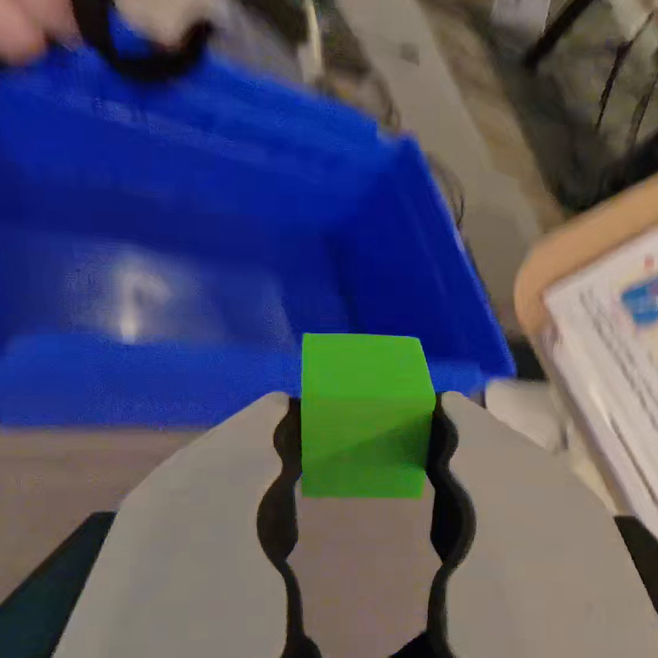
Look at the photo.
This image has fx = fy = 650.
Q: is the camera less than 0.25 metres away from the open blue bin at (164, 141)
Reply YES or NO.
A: NO
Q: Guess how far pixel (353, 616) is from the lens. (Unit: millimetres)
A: 354 millimetres
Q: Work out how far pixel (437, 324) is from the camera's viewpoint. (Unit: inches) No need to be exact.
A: 18 inches
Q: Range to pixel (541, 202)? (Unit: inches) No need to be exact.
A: 113 inches
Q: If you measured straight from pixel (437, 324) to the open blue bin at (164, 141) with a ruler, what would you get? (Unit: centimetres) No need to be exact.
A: 21 centimetres
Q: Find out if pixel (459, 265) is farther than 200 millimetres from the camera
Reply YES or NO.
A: YES
